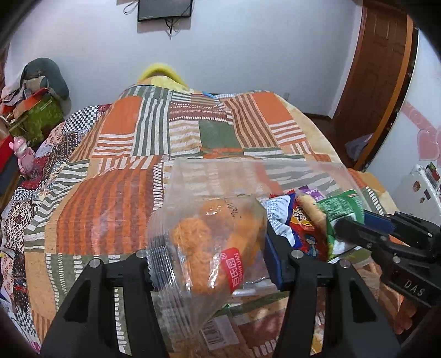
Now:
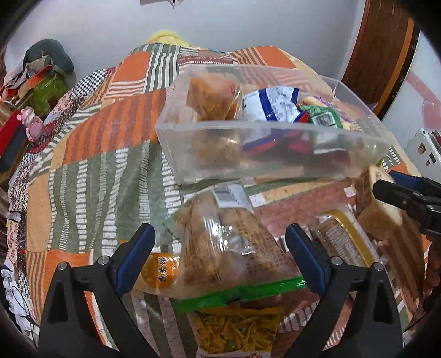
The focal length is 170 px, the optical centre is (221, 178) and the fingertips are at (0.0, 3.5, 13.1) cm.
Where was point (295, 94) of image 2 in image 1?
[292, 202]
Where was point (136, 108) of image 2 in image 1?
[122, 199]
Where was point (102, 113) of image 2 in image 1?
[90, 192]
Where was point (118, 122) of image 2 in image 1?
[106, 218]
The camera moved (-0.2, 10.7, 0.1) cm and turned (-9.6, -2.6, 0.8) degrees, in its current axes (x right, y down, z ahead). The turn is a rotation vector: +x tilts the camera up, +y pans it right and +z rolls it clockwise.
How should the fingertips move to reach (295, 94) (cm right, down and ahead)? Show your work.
Match in image 1: (292, 202)
Lens distortion: too large to triangulate
Estimated depth ~ 18.9 cm
Right of the camera ~ 9.9 cm
Down from the camera ~ -11.0 cm
From the fingertips = (right, down, depth) - fingertips = (9.9, -11.0, 18.9) - (0.0, 3.5, 13.1) = (9.9, -14.5, 5.8) cm
Between the fingers? no
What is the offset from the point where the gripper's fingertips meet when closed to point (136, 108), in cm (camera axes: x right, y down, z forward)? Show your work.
Match in image 1: (122, 199)
Lens distortion: too large to triangulate
Estimated depth ~ 22.5 cm
Right of the camera ~ -13.2 cm
Down from the camera ~ -10.9 cm
From the fingertips = (right, down, depth) - fingertips = (-13.2, -10.9, 22.5) - (0.0, 3.5, 13.1) = (-13.2, -14.4, 9.4) cm
Between the fingers? no
